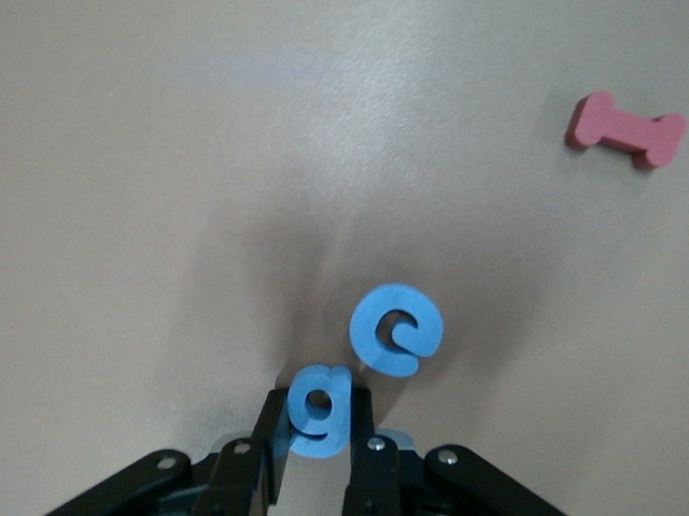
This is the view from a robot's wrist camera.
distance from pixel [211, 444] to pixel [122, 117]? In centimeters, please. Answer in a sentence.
A string stretched from pixel [211, 444] to pixel [122, 117] would measure 12.7 centimeters.
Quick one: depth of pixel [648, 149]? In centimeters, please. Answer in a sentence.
The z-distance from the camera to pixel [648, 149] is 13.1 centimeters.
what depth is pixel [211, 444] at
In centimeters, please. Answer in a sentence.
In camera coordinates, pixel [211, 444] has a depth of 16.3 centimeters.
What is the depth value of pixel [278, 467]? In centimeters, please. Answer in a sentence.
From where the picture was taken, pixel [278, 467] is about 13.1 centimeters away.
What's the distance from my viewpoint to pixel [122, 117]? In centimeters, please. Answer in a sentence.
The depth at pixel [122, 117] is 14.7 centimeters.
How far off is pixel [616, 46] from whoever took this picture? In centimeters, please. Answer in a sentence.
Pixel [616, 46] sits 13.4 centimeters from the camera.
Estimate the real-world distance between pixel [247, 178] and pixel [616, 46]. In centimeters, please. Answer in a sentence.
Taking depth into account, pixel [247, 178] and pixel [616, 46] are 13.0 centimeters apart.
